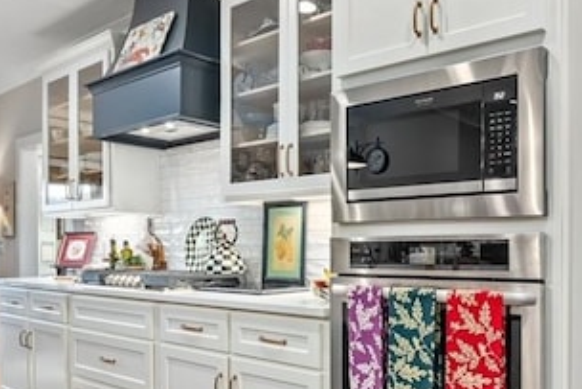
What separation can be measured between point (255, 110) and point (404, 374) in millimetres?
1681

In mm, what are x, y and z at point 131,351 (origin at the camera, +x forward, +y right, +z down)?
(2999, -762, 776)

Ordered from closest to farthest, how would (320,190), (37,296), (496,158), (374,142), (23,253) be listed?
(496,158) < (374,142) < (320,190) < (37,296) < (23,253)

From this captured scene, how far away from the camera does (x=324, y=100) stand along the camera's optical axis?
269cm

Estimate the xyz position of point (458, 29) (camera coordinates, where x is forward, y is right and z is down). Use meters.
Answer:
(1.80, 0.52, -0.50)

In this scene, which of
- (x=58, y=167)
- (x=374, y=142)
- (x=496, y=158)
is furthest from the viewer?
(x=58, y=167)

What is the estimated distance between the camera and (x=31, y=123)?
565 centimetres

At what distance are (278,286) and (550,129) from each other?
1.78 metres

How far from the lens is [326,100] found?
8.84ft

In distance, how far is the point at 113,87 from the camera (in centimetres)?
369

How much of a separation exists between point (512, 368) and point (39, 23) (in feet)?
13.4

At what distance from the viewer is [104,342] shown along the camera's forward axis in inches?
125

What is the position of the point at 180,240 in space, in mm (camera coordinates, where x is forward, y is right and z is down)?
(3935, -679, 306)

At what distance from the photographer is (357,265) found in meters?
2.00

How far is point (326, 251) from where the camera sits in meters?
2.92

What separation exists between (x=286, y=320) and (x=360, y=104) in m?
0.84

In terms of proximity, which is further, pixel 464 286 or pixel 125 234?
pixel 125 234

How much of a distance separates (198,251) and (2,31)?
94.1 inches

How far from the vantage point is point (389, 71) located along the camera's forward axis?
6.63 ft

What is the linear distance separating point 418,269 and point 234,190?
1.37m

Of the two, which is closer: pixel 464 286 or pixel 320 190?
pixel 464 286

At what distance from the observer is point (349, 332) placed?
1.95 metres
